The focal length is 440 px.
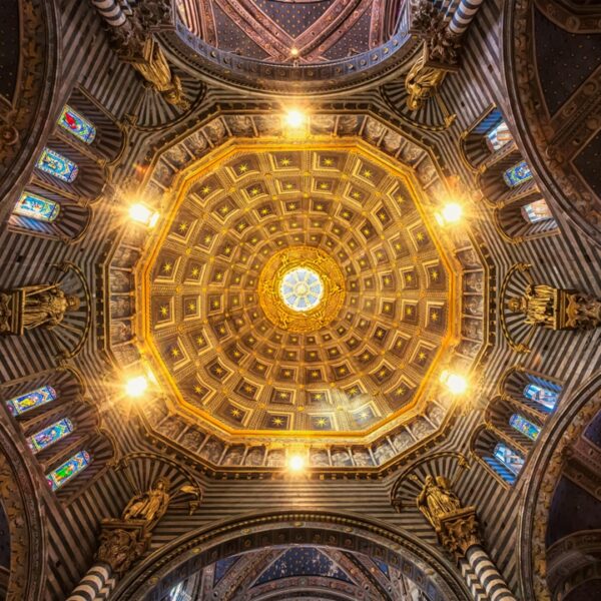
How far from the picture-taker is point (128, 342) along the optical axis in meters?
22.2

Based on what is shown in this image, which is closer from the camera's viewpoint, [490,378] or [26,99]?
[26,99]

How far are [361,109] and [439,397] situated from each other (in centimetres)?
1509

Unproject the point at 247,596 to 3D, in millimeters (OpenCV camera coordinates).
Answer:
(-2765, 15562, 22875)

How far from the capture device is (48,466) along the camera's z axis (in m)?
17.0

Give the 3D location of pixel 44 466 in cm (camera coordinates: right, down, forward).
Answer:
(-979, 634, 1664)

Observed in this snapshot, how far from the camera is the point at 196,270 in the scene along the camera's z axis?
2716cm

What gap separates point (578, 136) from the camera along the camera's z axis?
47.1ft

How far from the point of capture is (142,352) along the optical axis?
23.0 meters

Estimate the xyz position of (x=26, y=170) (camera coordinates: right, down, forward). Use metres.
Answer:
(-8.56, -4.06, 13.60)

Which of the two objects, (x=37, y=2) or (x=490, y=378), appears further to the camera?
(x=490, y=378)

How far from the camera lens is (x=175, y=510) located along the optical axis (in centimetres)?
1969

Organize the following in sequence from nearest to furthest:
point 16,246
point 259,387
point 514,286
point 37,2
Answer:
point 37,2 → point 16,246 → point 514,286 → point 259,387

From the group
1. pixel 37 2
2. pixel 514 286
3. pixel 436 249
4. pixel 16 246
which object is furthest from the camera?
pixel 436 249

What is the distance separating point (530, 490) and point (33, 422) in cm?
1916

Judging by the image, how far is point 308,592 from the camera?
23.8m

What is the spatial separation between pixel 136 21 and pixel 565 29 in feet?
47.4

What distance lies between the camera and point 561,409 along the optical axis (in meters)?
16.0

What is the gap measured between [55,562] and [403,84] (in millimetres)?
23173

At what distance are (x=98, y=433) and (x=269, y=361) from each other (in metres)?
12.8

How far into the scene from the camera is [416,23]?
16.4 metres

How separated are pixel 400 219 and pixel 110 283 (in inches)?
632
